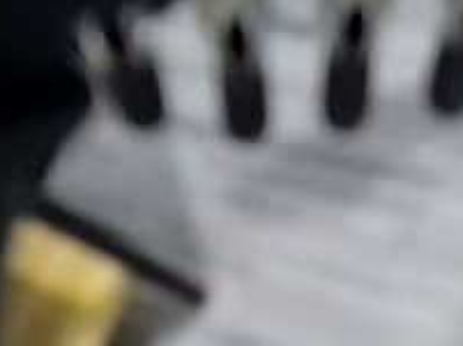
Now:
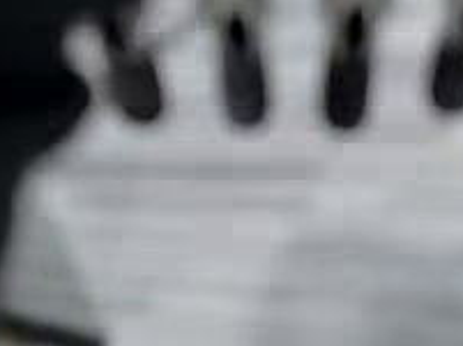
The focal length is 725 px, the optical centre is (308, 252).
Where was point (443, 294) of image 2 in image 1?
out of view
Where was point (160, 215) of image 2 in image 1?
[281, 191]
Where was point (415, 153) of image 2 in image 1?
out of view
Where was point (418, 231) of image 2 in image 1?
out of view
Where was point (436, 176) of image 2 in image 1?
out of view
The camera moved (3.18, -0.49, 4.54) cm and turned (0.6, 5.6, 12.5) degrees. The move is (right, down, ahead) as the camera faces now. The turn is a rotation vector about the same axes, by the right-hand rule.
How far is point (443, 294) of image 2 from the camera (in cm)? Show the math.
In image 1: out of view, so can't triangulate
Depth ≈ 61.9 cm
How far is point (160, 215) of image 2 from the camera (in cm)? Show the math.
In image 1: (281, 191)
Lens distortion: small
Corrected for the turn = (281, 191) rotated by (-0.6, -5.6, -12.5) degrees = (198, 213)
Disparity in x = 198 - 160 = 38 px
Pixels from centre = 198 - 308 = -110 px
Depth = (focal length · move right - pixels from centre · move ahead) / disparity = (725 · 3.18 - (-110) · 4.54) / 38 = (2305.5 - (-499.4)) / 38 = 2804.9 / 38 = 73.8 cm
